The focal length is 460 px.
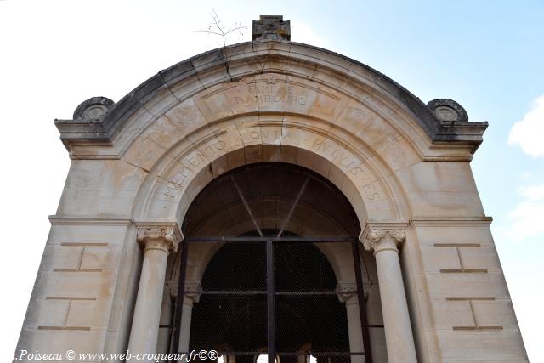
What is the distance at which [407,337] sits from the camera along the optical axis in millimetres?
7227

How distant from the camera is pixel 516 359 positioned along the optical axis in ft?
22.6

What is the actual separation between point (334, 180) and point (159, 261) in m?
3.86

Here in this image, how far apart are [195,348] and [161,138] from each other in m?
6.63

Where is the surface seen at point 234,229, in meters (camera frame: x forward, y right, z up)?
(12.24, -1.00, -1.28)

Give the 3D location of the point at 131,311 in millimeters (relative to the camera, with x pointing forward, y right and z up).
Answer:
(7719, -2345, -2168)

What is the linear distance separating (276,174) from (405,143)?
3389mm

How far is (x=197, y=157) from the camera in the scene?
9.19 metres

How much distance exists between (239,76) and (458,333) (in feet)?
21.1

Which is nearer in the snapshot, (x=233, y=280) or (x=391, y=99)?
(x=391, y=99)

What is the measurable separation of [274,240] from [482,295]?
393cm

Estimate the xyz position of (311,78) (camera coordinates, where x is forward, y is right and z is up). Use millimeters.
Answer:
(9859, 842, 2190)

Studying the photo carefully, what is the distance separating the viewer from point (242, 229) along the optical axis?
12.3m

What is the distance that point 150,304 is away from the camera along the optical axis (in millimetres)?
7527

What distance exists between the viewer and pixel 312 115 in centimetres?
952

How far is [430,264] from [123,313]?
16.7ft

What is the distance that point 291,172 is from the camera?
35.9 feet

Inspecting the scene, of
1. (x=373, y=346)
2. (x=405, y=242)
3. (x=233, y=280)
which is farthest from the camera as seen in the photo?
(x=233, y=280)

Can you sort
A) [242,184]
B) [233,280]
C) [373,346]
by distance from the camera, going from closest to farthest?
[373,346]
[242,184]
[233,280]

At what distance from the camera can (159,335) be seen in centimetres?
990

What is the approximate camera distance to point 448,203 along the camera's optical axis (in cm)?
838

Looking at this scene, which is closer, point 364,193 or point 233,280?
point 364,193

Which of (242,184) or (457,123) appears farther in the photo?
(242,184)
